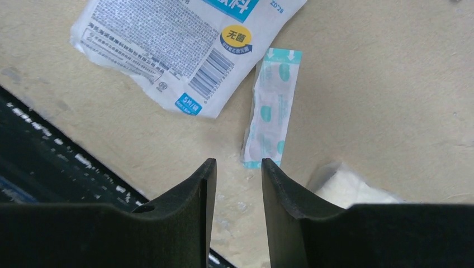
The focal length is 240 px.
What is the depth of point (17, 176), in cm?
19.0
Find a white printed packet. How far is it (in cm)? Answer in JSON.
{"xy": [167, 44], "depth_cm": 14.2}
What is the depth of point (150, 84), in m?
0.150
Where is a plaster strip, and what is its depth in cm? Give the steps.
Location: (270, 106)
Endpoints: (259, 167), (281, 49)
Size in pixels = sqrt((281 - 259)^2 + (167 - 49)^2) = 120 px
Actual size ≈ 8.8 cm
Distance from the camera = focal length * actual size / size in pixels = 240 * 8.8 / 120 = 17.6 cm
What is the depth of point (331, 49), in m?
0.160
